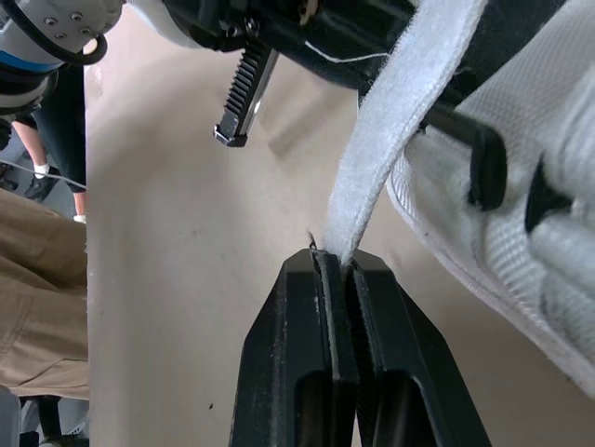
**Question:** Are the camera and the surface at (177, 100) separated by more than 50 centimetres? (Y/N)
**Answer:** N

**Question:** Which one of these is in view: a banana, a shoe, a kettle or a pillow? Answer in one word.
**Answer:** Shoe

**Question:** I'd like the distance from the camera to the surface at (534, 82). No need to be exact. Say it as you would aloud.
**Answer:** seven centimetres

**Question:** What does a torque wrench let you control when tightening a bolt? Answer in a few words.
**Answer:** How much torque is applied

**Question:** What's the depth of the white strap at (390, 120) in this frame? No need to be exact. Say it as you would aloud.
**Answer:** seven centimetres

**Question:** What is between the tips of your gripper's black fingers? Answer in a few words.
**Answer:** The end of a pale strap

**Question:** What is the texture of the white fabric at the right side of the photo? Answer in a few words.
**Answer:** A woven, mesh-like texture

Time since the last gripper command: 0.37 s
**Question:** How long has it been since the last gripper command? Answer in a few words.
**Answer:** 0.37 s

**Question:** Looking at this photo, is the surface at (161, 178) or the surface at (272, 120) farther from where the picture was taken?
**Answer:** the surface at (161, 178)

